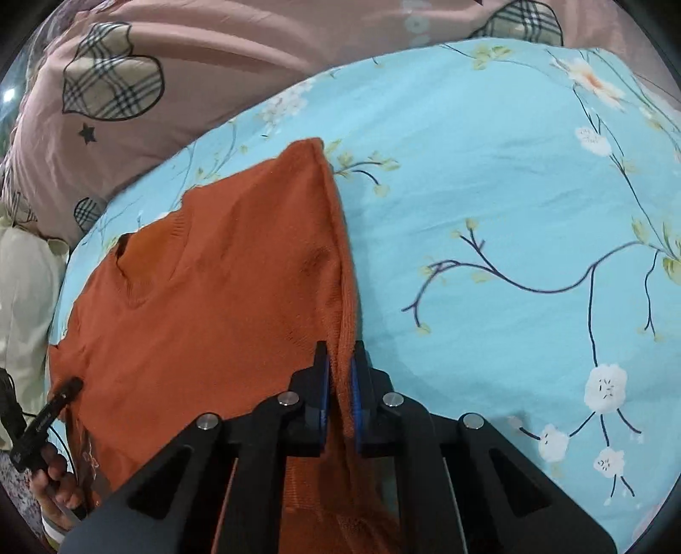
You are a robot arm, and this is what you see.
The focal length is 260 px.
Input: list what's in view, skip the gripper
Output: Garment, floral sheet, patterned pink fabric, pale cloth, a hand holding a black device
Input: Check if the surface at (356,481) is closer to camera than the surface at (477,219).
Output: yep
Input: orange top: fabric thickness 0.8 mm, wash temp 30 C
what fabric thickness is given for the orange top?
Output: 0.8 mm
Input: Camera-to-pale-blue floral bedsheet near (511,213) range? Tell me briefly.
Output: Roughly 117 millimetres.
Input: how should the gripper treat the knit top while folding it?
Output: Pinch the edge gently, lift slowly, don't stretch the knit
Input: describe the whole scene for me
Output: A rust-orange knit top is laid out on a light blue sheet printed with branches and white flowers, with the black gripper jaws closed on one edge of it. Pink fabric with plaid shapes and stars runs along the top. At the lower left, a hand holds a black device with a cable.
